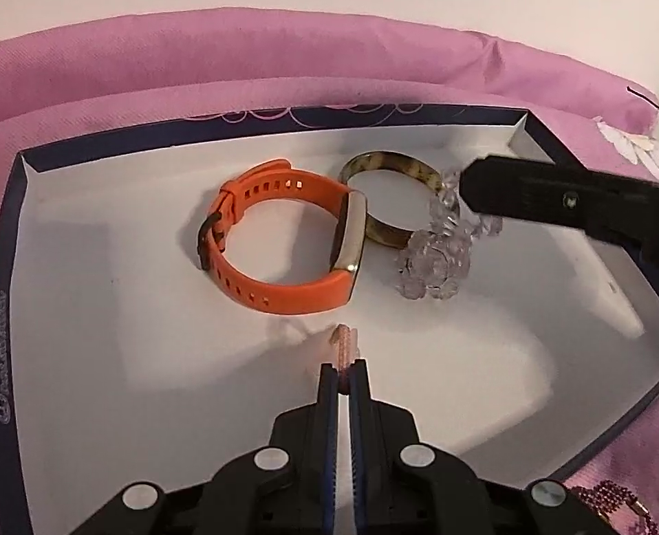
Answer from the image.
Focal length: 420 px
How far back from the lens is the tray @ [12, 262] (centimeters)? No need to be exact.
12

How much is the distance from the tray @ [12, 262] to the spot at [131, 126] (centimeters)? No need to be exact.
8

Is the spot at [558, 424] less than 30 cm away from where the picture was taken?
Yes

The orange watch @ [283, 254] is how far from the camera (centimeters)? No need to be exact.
17

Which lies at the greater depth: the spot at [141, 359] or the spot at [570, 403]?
spot at [570, 403]

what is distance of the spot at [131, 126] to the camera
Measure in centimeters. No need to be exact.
16

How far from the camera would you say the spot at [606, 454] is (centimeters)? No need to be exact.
14

